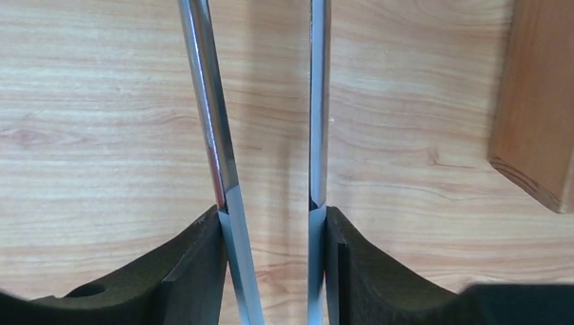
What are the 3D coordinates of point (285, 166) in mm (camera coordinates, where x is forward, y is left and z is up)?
(183, 1, -2)

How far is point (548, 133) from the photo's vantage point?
15.1 cm

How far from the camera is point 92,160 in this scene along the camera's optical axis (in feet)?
0.56

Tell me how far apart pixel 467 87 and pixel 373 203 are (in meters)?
0.07

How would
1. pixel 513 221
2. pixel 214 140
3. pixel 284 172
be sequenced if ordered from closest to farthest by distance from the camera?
pixel 214 140, pixel 284 172, pixel 513 221

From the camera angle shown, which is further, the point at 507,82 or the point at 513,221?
the point at 513,221

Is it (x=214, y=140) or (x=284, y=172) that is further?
(x=284, y=172)

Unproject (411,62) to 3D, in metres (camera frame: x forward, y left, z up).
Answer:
(0.170, -0.052, 0.042)

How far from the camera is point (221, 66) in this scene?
16.2 centimetres

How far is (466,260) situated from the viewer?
0.22 metres

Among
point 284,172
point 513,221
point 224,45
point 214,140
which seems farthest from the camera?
point 513,221

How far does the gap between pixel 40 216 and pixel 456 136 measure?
0.19m

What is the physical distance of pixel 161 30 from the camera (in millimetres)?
155

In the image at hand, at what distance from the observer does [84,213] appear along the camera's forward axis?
0.595ft

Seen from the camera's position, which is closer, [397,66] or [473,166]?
[397,66]

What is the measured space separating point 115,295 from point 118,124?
4.41 inches

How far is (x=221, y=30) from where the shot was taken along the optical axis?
0.515 ft

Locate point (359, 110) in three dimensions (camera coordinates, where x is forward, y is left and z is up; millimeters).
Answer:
(176, -31, 23)

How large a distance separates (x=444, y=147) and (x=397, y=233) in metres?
0.05

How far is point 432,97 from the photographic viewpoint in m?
0.18

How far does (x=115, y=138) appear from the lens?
170 mm

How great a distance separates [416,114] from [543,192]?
0.190 feet

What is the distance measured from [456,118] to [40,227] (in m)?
0.19
